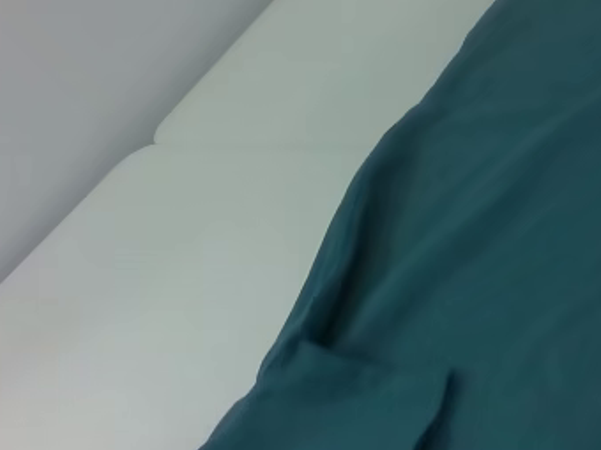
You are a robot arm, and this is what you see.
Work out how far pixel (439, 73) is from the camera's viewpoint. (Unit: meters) About 0.612 meters from the camera.
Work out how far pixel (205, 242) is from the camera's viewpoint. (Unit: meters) About 0.627 meters from the camera.
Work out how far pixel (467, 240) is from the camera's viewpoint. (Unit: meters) About 0.473 meters from the camera.
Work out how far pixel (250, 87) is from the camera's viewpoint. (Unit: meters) About 0.763 meters from the camera.
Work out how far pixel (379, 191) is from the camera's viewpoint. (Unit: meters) About 0.543 meters from the camera.
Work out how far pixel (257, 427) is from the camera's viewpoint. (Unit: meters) About 0.449 meters from the camera.
